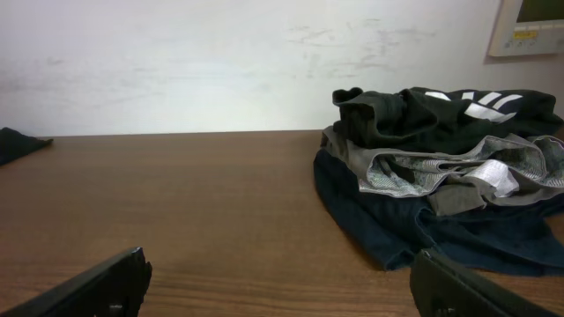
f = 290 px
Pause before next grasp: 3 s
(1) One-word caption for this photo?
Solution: Clothes
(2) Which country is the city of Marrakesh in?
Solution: Marrakesh is in Morocco.
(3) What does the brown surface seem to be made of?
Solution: Wood, or wood-look laminate
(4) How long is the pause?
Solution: 3 seconds
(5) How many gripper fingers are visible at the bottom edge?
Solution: There are two gripper fingers visible.
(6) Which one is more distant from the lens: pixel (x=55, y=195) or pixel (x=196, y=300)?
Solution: Pixel (x=55, y=195)
